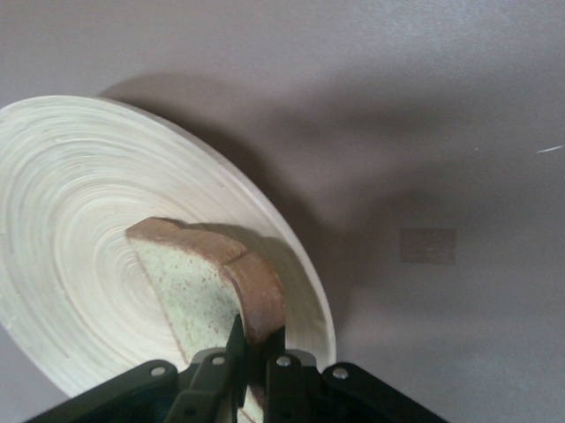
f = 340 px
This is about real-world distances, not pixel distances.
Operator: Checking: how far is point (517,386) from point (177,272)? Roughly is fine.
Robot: Roughly 22 cm.
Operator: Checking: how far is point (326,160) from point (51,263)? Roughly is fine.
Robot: Roughly 24 cm.
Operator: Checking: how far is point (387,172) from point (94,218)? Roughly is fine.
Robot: Roughly 20 cm.
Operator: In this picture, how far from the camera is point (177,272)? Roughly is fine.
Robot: Roughly 19 cm.
